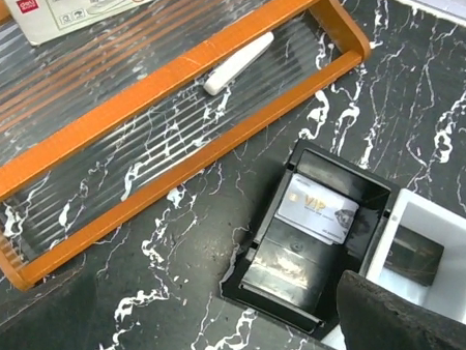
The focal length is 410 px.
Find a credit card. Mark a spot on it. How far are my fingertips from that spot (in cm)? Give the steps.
Where the fingertips would meet: pixel (215, 277), depth ≈ 14.9 cm
Credit card: pixel (312, 207), depth ≈ 47.9 cm
Forward = object depth - fingertip depth = 47.9 - 14.9 = 33.0 cm
Right of the fingertips ≈ 10.9 cm
Down from the fingertips ≈ -4.0 cm
Total distance = sqrt(forward^2 + right^2 + down^2) = sqrt(33.0^2 + 10.9^2 + (-4.0)^2) = 35.0 cm
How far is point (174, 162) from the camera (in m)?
0.481
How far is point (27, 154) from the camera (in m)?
0.308
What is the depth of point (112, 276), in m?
0.456
